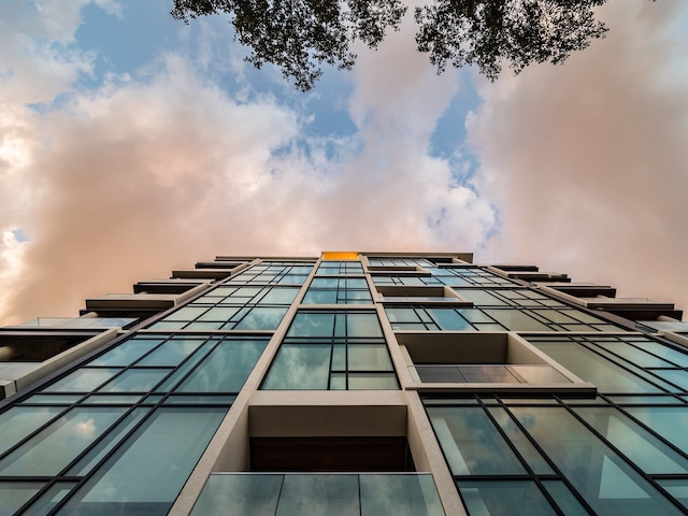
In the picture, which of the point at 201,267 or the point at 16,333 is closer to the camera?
the point at 16,333

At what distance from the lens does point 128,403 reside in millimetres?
9086

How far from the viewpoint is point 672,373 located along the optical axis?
11.0m

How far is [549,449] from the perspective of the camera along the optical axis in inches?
298

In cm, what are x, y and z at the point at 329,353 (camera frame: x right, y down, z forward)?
(-60, 391, 1241)

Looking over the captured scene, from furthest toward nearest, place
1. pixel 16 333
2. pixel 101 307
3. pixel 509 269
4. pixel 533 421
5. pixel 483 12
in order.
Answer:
1. pixel 509 269
2. pixel 101 307
3. pixel 16 333
4. pixel 483 12
5. pixel 533 421

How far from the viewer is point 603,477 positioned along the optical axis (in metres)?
6.89

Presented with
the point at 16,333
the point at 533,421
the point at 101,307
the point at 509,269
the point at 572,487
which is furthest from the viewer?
the point at 509,269

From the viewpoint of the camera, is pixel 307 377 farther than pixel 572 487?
Yes

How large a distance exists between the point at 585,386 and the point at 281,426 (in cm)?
957

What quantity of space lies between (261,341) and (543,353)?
38.8 ft

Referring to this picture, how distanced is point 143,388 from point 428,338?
11.1m

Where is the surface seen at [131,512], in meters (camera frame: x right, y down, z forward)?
(-4.28, 5.13, 6.09)

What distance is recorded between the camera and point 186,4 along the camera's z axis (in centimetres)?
977

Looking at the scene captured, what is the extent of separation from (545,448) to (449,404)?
7.94ft

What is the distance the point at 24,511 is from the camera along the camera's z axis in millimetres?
6012

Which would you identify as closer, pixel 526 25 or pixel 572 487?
pixel 572 487

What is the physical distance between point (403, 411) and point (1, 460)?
994cm

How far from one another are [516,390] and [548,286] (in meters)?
16.8

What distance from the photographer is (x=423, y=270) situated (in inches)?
1062

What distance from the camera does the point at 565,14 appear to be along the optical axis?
1006 cm

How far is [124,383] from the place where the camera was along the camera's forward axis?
1008 centimetres

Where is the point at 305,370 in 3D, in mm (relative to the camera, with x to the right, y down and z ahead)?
(-1424, 4191, 11266)
